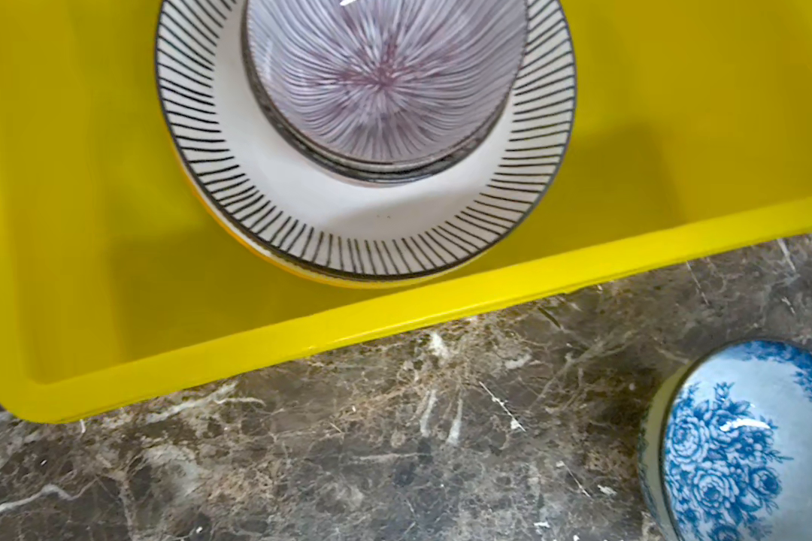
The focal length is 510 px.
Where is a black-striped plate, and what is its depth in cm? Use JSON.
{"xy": [342, 228], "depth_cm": 25.0}
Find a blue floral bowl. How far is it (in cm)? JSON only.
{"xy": [768, 472], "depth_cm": 27.5}
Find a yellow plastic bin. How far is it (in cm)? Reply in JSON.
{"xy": [722, 143], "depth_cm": 27.6}
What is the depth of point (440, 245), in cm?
24.0
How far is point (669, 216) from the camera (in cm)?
30.7
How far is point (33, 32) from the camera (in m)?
0.237
